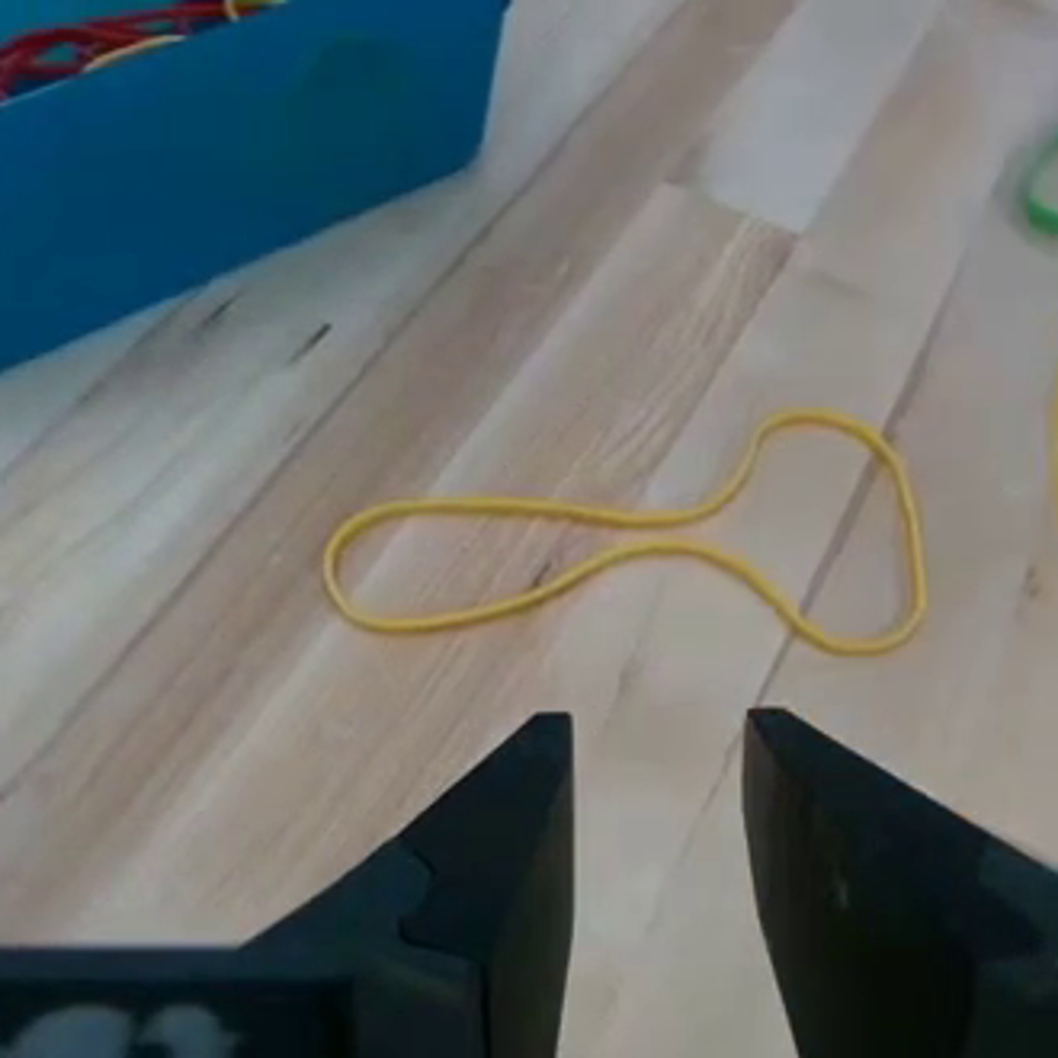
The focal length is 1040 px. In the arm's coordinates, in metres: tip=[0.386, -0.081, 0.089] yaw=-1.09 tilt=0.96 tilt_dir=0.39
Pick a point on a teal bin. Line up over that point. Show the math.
Teal bin: at (24, 219)
Where the gripper would land: (569, 981)
Error right in the image: about -0.124 m
Error up in the image: about 0.143 m
Image right, in the arm's axes = (cos(yaw), sin(yaw)) = (cos(-1.09), sin(-1.09)) = (0.462, -0.887)
Image up, in the arm's axes = (-sin(yaw), cos(yaw)) = (0.887, 0.462)
Move = error right * image right + error up * image up = -0.124 * (0.462, -0.887) + 0.143 * (0.887, 0.462) = (0.070, 0.176) m
Goal = tip + move = (0.386, -0.081) + (0.070, 0.176) = (0.456, 0.095) m
Distance to move = sqrt(0.070^2 + 0.176^2) = 0.189 m
Lined up already (within 0.02 m)? 0.189 >= 0.02, so no
